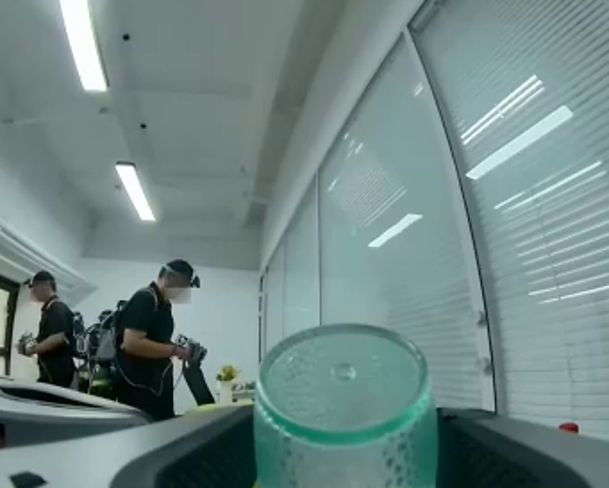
viewer distance to the cup at pixel (347,451) (metres) = 0.05
nearest to cam (the spot at pixel (531,68)|the spot at pixel (241,244)) = spot at pixel (531,68)
estimated 3D distance, the spot at pixel (388,376) to the spot at pixel (241,244) (metres) = 4.84
depth to the spot at pixel (256,181) (metres) = 3.86
